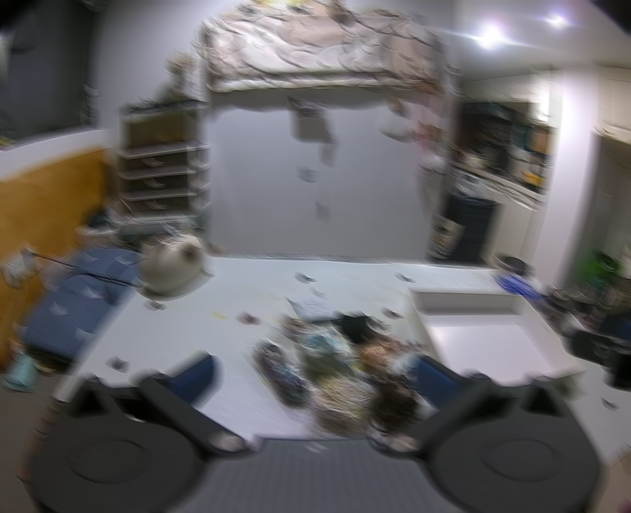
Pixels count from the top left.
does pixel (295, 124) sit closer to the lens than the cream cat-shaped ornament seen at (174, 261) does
no
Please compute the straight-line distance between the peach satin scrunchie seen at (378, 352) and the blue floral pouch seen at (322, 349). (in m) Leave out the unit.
0.097
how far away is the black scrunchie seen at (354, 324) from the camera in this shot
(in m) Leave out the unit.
0.500
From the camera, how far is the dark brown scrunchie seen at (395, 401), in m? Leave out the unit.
0.351
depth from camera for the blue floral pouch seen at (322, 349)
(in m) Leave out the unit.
0.426
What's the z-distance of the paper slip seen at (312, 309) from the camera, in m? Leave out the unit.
0.601
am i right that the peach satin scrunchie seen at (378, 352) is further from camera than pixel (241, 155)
no
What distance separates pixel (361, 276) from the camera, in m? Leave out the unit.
0.747
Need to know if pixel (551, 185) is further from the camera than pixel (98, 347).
yes
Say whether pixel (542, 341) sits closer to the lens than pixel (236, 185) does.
yes
